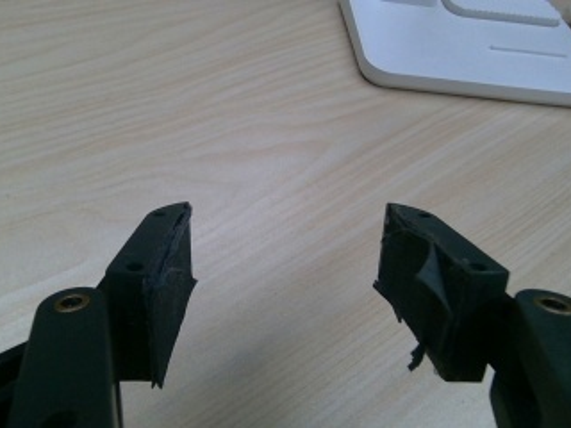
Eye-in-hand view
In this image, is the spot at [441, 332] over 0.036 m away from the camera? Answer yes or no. yes
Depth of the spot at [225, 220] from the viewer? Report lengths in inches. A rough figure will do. 6
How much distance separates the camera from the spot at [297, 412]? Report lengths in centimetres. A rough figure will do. 12
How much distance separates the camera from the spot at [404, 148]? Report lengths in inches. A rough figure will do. 8
